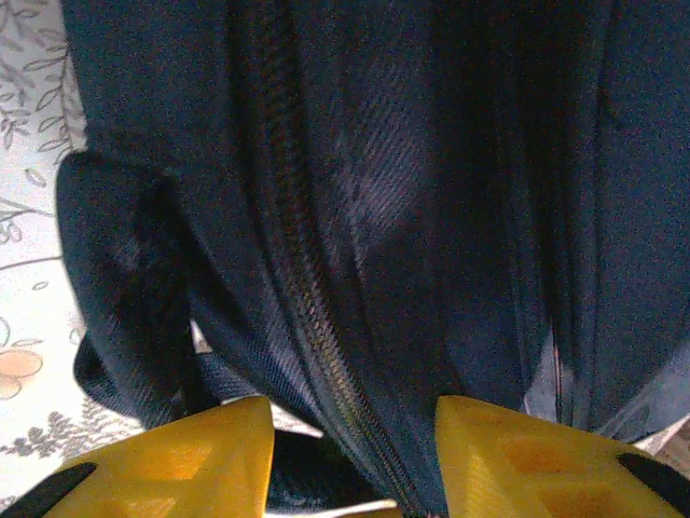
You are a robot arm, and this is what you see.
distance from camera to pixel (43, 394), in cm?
14.3 centimeters.
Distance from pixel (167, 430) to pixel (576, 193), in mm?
93 millimeters.
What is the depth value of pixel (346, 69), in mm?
64 millimeters.
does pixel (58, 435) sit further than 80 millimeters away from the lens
Yes.
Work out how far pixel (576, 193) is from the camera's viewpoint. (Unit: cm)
8.9 centimeters.
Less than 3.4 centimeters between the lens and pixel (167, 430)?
No.
